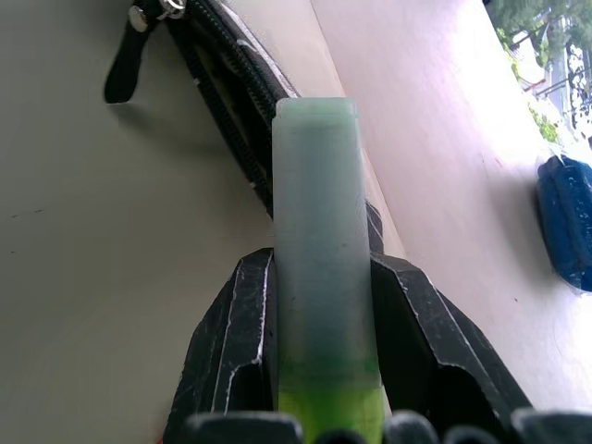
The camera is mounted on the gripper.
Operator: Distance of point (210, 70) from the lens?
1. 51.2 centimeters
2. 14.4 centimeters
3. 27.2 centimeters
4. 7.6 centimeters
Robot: 2
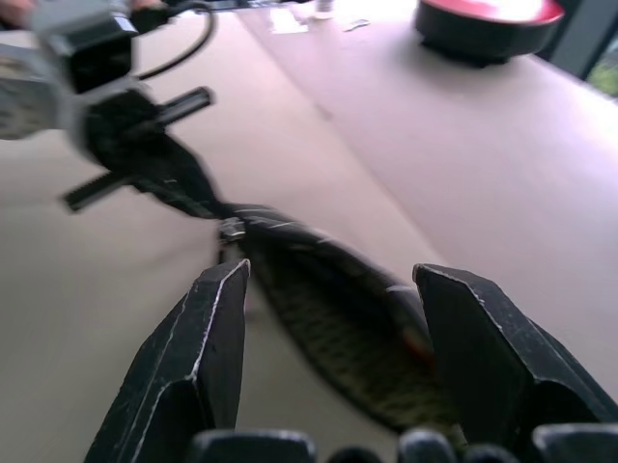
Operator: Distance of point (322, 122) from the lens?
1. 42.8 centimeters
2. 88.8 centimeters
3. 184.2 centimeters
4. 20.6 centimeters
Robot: 1
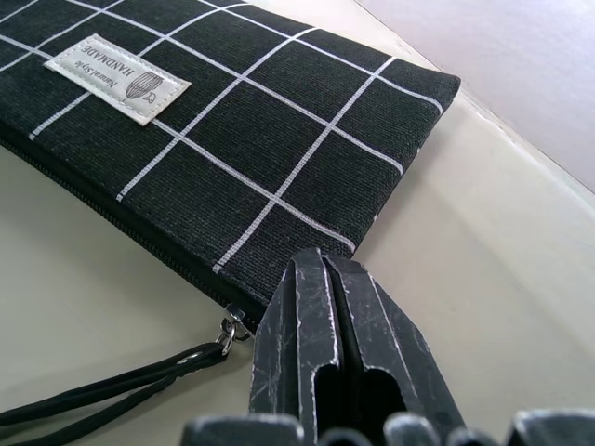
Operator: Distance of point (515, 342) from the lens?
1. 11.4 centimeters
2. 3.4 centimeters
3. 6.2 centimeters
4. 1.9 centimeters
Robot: 1
